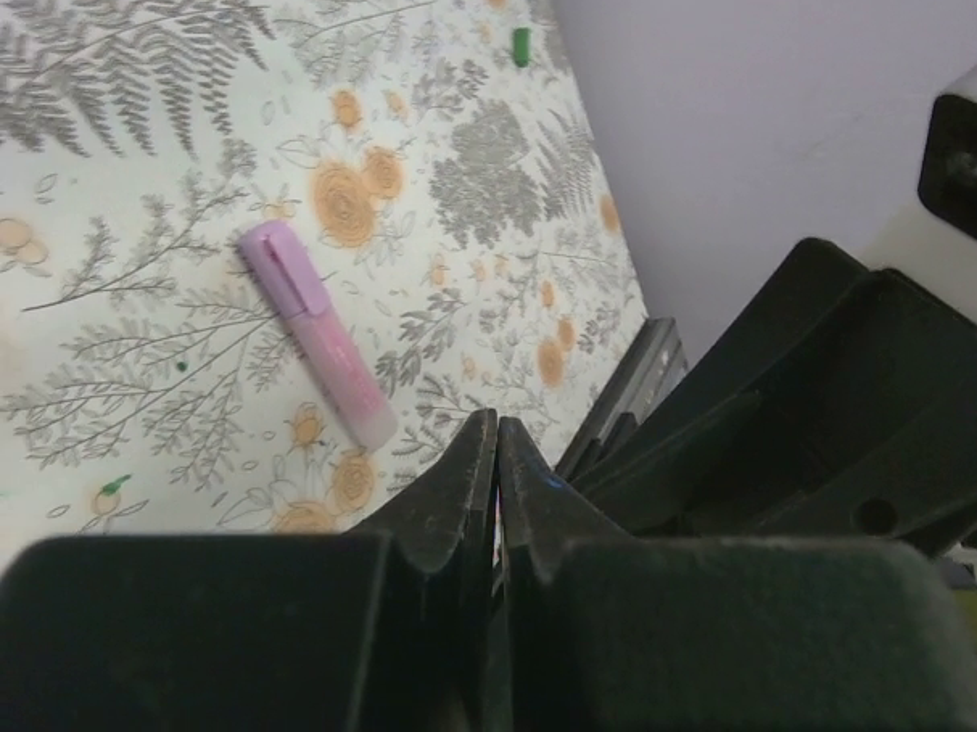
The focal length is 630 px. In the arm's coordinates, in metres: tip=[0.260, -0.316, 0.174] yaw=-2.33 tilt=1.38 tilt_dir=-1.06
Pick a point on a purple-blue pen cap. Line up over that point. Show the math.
Purple-blue pen cap: at (274, 250)
Going straight down, the gripper lands at: (148, 476)
Offset right in the picture ≈ 0.023 m
Offset up in the picture ≈ 0.096 m
Picture right, in the arm's axes = (cos(yaw), sin(yaw)) = (cos(-2.33), sin(-2.33)) = (-0.688, -0.725)
Picture up, in the arm's axes = (-sin(yaw), cos(yaw)) = (0.725, -0.688)
Move = offset right × picture right + offset up × picture up = 0.023 × (-0.688, -0.725) + 0.096 × (0.725, -0.688) = (0.054, -0.083) m
New position = tip + move = (0.260, -0.316) + (0.054, -0.083) = (0.314, -0.399) m
Length of the move = √(0.054² + (-0.083)²) = 0.099 m
Lined up to begin with (within 0.02 m)? 0.099 ≥ 0.02, so no
